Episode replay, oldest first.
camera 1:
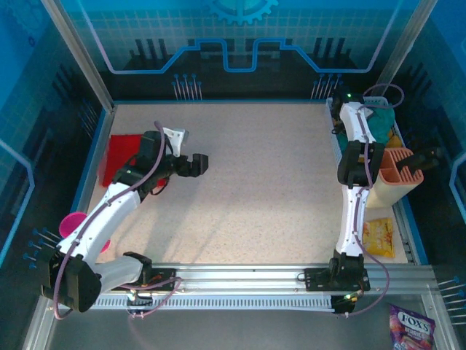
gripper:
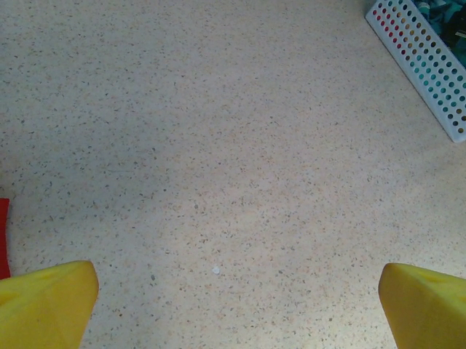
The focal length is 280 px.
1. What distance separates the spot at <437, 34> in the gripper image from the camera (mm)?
471mm
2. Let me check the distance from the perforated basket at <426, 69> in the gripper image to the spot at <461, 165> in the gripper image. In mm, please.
180mm
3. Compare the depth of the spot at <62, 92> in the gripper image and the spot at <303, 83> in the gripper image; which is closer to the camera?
the spot at <62, 92> in the gripper image
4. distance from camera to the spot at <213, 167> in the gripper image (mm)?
342mm
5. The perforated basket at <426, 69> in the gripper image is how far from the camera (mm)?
497mm
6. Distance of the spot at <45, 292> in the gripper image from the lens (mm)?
71mm
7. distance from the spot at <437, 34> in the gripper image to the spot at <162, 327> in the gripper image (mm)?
594mm
